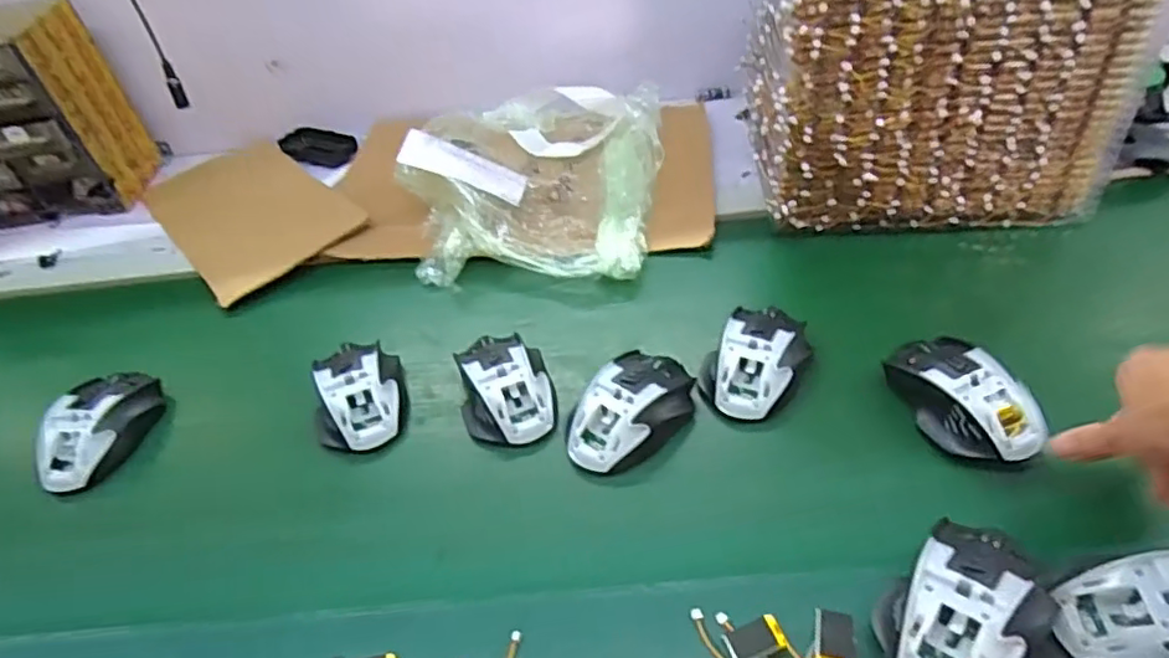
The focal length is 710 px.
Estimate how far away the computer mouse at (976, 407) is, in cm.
50.6
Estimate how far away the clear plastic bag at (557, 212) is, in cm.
78.0
